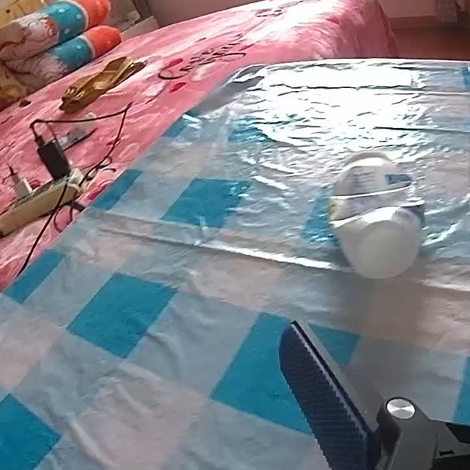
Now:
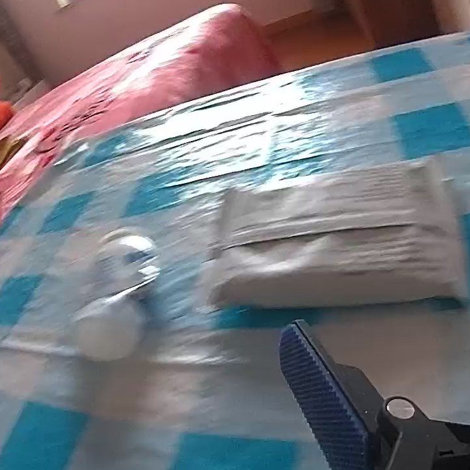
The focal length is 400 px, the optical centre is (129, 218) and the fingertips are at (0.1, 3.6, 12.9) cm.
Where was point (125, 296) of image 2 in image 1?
[410, 211]
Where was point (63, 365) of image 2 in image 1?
[306, 279]
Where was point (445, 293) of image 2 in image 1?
out of view
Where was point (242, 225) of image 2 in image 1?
out of view
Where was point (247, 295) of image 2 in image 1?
out of view
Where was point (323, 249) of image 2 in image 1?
out of view
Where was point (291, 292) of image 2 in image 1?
out of view
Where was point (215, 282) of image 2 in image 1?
out of view
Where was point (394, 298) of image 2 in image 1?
out of view
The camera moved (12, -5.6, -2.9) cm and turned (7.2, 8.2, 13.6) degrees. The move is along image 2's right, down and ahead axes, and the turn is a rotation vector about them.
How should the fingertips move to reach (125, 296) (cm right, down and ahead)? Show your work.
Same point in image 1: (410, 211)
Lens distortion: too large to triangulate
Depth ≈ 22.0 cm
Right of the camera = (x - centre x) × depth / focal length = (125 - 129) × 22.0 / 400 = -0.2 cm
Down from the camera = (y - centre y) × depth / focal length = (296 - 218) × 22.0 / 400 = 4.3 cm
From the fingertips = (right, down, depth) - fingertips = (-0.2, 4.3, 22.0) - (0.1, 3.6, 12.9) = (-0.3, 0.7, 9.1) cm
If I closed now, would that point be between the fingertips? no
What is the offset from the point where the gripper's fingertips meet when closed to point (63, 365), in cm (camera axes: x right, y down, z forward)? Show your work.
Same point in image 1: (306, 279)
Lens distortion: too large to triangulate
Depth ≈ 24.1 cm
Right of the camera ≈ -4.2 cm
Down from the camera ≈ 9.4 cm
From the fingertips = (right, down, depth) - fingertips = (-4.2, 9.4, 24.1) - (0.1, 3.6, 12.9) = (-4.3, 5.8, 11.2) cm
If I closed now, would that point be between the fingertips? no
